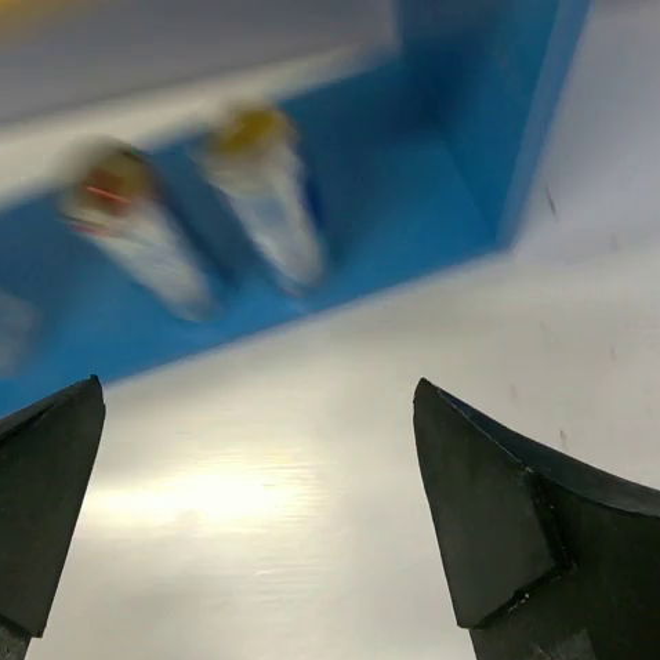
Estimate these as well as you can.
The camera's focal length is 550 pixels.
The TCP must translate sideways to align with the can at pixel (x=115, y=206), by 7.6 cm to the left.
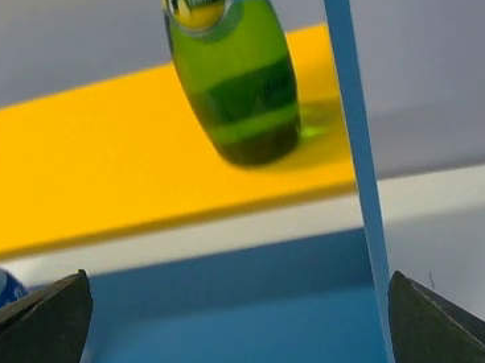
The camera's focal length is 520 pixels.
The TCP must translate sideways to align with the yellow board at pixel (x=107, y=160), by 10.8 cm to the left.
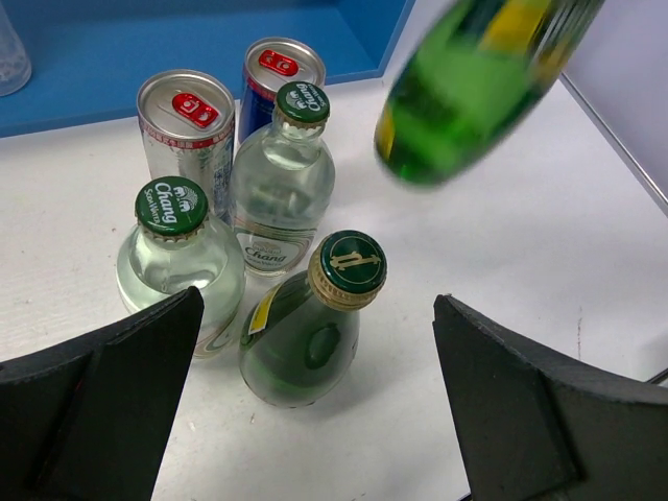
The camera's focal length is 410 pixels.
The TCP must translate sideways to align with the can at pixel (x=184, y=104), by 7.7 cm to the left.
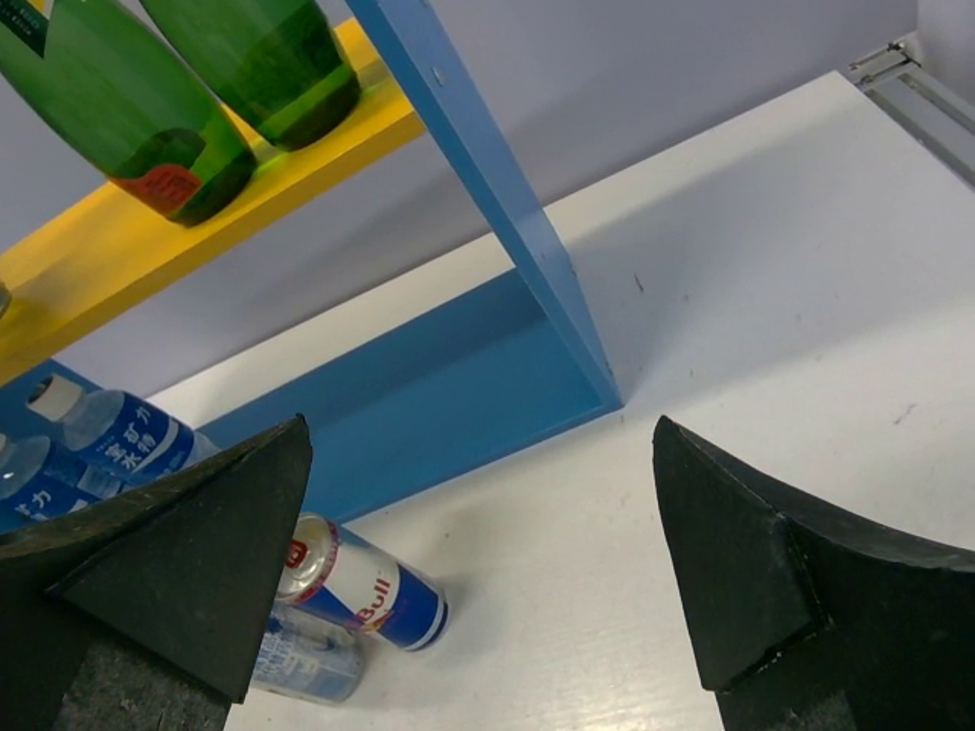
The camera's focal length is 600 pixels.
The TCP must translate sideways to align with the green Perrier bottle at pixel (x=86, y=64), by 17.5 cm to the left.
